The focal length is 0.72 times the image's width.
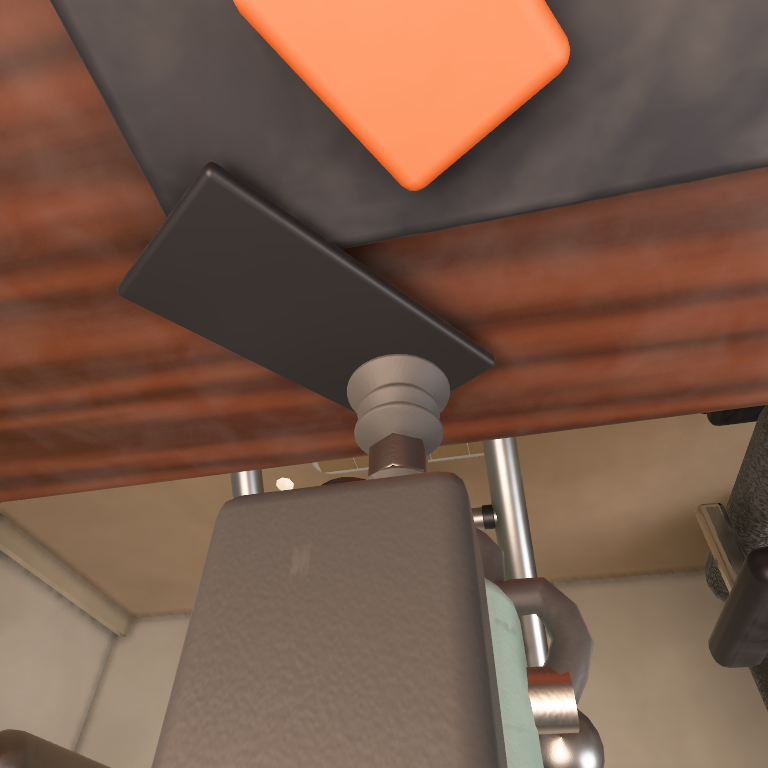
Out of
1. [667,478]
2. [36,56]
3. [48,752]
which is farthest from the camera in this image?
[667,478]

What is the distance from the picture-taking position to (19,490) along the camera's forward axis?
48.2 centimetres

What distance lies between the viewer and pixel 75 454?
1.460ft

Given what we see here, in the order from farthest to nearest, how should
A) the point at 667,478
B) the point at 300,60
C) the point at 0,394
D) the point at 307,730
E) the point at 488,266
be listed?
the point at 667,478 → the point at 0,394 → the point at 488,266 → the point at 300,60 → the point at 307,730

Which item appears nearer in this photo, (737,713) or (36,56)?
(36,56)

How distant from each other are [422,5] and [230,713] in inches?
8.22

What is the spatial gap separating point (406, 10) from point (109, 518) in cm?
202.6

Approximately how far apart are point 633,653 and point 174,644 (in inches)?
70.19

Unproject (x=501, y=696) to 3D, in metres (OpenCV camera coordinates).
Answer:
(0.016, 0.041, 0.074)

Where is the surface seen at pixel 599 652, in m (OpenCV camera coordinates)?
(0.752, 0.937, 1.948)

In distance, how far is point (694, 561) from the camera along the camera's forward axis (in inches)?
79.64

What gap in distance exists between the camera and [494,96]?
20.6 centimetres

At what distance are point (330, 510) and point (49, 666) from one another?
2551 millimetres

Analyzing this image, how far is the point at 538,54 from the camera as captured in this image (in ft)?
0.644

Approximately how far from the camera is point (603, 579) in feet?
6.960

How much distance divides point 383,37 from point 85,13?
0.120 metres

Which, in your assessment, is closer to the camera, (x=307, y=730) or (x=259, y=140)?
(x=307, y=730)

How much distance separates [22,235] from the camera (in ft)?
1.012

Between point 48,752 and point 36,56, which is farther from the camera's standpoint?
point 48,752

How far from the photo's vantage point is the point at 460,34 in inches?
7.57

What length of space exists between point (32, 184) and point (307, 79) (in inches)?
6.85

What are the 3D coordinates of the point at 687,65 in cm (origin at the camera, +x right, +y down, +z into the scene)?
(12.2, -12.8, 22.5)

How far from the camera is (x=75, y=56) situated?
246 mm
